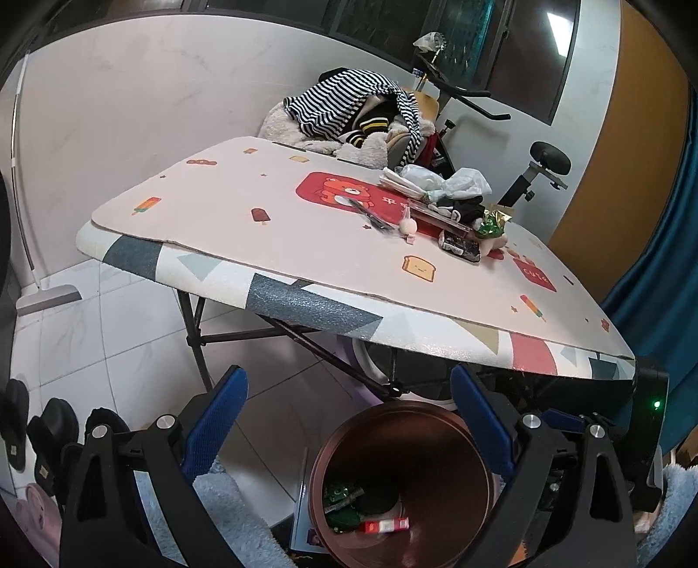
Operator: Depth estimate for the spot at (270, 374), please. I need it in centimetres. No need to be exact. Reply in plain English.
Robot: The distance between the camera and the spot at (270, 374) comes out to 69 cm.
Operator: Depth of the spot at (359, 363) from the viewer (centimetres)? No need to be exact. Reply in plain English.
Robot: The spot at (359, 363) sits 55 cm from the camera.
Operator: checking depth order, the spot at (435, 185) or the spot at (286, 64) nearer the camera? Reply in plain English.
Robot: In the depth comparison of the spot at (435, 185) and the spot at (286, 64), the closer one is the spot at (435, 185).
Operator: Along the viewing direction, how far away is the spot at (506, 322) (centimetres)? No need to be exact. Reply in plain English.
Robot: The spot at (506, 322) is at a depth of 27 cm.
